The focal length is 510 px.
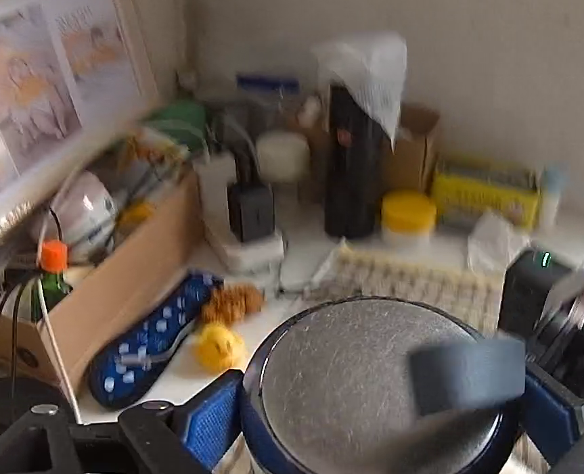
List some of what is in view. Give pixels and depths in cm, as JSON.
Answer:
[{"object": "cluttered tabletop", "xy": [312, 237], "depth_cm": 61.9}]

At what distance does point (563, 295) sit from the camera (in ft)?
0.957

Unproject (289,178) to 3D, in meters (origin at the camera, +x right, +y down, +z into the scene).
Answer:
(-0.003, -0.071, 0.612)

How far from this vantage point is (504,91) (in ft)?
2.074

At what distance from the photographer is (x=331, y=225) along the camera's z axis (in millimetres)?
614

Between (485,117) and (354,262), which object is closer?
(354,262)

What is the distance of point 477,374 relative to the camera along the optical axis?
10.1cm

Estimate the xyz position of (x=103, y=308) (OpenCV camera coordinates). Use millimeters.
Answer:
(-173, 63, 437)

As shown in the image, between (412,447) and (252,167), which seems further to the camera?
(252,167)

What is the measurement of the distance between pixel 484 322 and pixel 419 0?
42.9 centimetres

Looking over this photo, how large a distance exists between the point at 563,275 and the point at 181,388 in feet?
1.072

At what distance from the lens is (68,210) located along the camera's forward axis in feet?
1.497

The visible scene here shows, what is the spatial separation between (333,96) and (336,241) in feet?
0.587

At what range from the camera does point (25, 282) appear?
369mm

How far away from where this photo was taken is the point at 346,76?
0.495 meters

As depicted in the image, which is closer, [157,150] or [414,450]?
[414,450]

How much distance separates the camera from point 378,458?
0.316ft

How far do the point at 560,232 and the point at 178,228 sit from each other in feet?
1.637
